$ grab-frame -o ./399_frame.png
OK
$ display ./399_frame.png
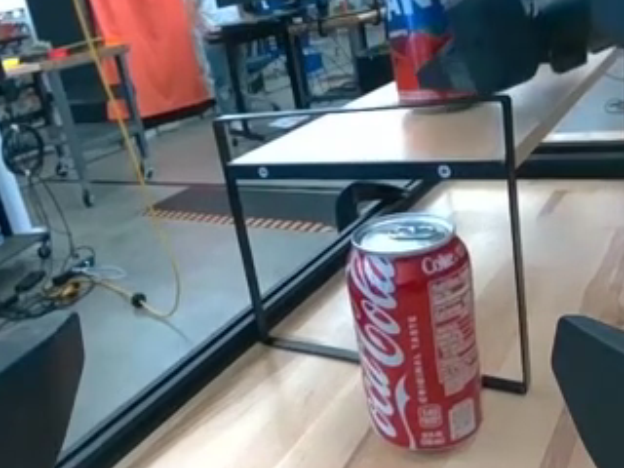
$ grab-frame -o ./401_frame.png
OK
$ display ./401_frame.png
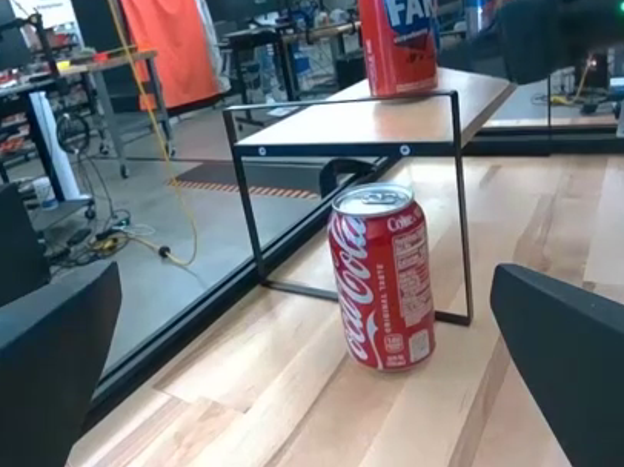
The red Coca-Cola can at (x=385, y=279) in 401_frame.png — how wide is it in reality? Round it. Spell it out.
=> Six centimetres
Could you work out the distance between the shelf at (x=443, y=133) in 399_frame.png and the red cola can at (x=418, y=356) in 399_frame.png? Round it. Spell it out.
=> Fifteen centimetres
